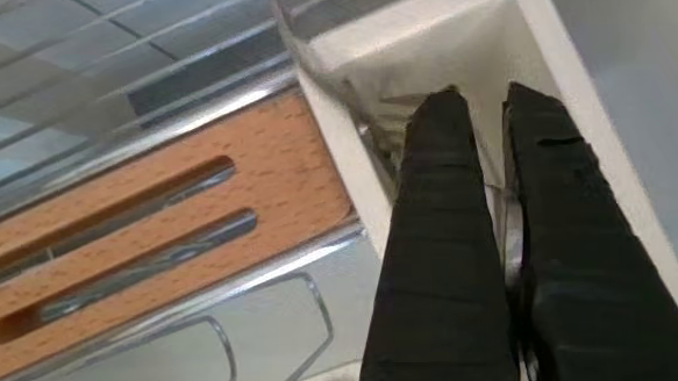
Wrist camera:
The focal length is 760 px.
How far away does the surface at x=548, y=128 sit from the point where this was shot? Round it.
11 centimeters
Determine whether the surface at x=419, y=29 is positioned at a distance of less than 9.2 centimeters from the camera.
No
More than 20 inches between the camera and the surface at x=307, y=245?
No
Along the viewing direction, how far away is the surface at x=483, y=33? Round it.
23 centimeters
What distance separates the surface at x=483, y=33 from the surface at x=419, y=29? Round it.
2 centimeters
